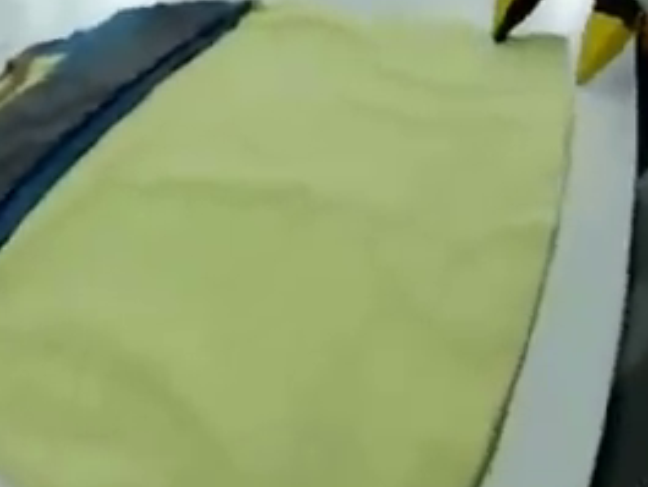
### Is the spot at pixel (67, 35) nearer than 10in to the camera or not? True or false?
false

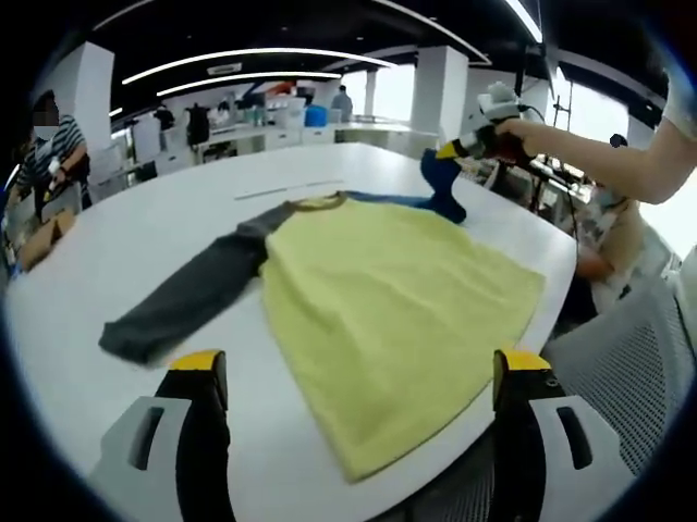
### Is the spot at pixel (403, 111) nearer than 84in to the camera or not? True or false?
false

